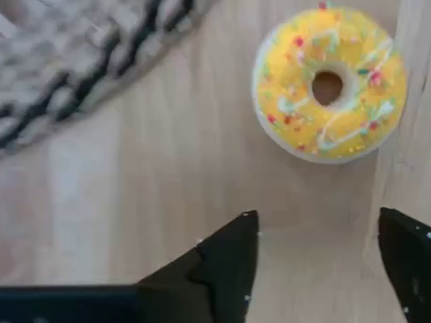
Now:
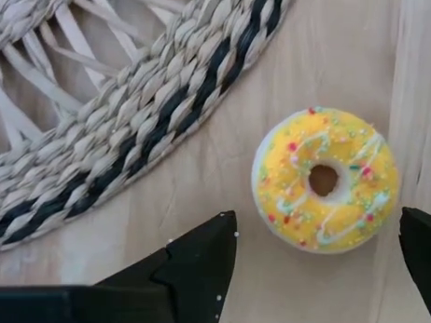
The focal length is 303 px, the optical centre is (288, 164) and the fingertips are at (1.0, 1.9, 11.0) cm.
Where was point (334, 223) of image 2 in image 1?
[336, 129]
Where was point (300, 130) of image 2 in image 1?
[309, 26]
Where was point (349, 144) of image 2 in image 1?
[359, 46]
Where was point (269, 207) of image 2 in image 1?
[269, 106]
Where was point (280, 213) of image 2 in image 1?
[281, 113]
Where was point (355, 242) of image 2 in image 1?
[356, 150]
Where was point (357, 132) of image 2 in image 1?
[369, 33]
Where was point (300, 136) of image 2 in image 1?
[309, 32]
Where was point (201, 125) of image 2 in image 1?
[195, 24]
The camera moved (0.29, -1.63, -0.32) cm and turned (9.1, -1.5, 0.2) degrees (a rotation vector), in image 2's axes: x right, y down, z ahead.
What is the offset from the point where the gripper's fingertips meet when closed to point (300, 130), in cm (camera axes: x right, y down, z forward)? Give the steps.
Same point in image 1: (309, 26)
Lens distortion: small
Without the rotation = (309, 26) rotated by (-9.1, 1.5, -0.2) degrees = (315, 80)
Parallax in y = 80 − 130 = -50 px
Pixels from centre = 80 − 164 = -84 px
Depth = (focal length × move down − pixels from centre × move ahead) ÷ parallax = (303 × (-1.63) − (-84) × (-0.32)) ÷ (-50) = (-493.89 − 26.88) ÷ (-50) = -520.77 ÷ (-50) = 10.4 cm
Right of the camera = (x − centre x) × depth ÷ focal length = (300 − 288) × 10.4 ÷ 303 = 0.4 cm
Down from the camera = (y − centre y) × depth ÷ focal length = (130 − 164) × 10.4 ÷ 303 = -1.2 cm
Offset = (right, down, depth) − fingertips = (0.4, -1.2, 10.4) − (1.0, 1.9, 11.0) = (-0.6, -3.1, -0.6) cm
Would the fingertips close on that exact spot? no
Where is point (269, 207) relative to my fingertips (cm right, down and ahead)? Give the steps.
Same point in image 1: (269, 106)
Lens distortion: small
Without the rotation = (269, 106) rotated by (-9.1, 1.5, -0.2) degrees = (277, 155)
Parallax in y = 155 − 207 = -52 px
Pixels from centre = 155 − 164 = -9 px
Depth = (focal length × move down − pixels from centre × move ahead) ÷ parallax = (303 × (-1.63) − (-9) × (-0.32)) ÷ (-52) = (-493.89 − 2.88) ÷ (-52) = -496.77 ÷ (-52) = 9.6 cm
Right of the camera = (x − centre x) × depth ÷ focal length = (269 − 288) × 9.6 ÷ 303 = -0.6 cm
Down from the camera = (y − centre y) × depth ÷ focal length = (207 − 164) × 9.6 ÷ 303 = 1.4 cm
Offset = (right, down, depth) − fingertips = (-0.6, 1.4, 9.6) − (1.0, 1.9, 11.0) = (-1.6, -0.5, -1.4) cm
Would the fingertips close on that exact spot? yes
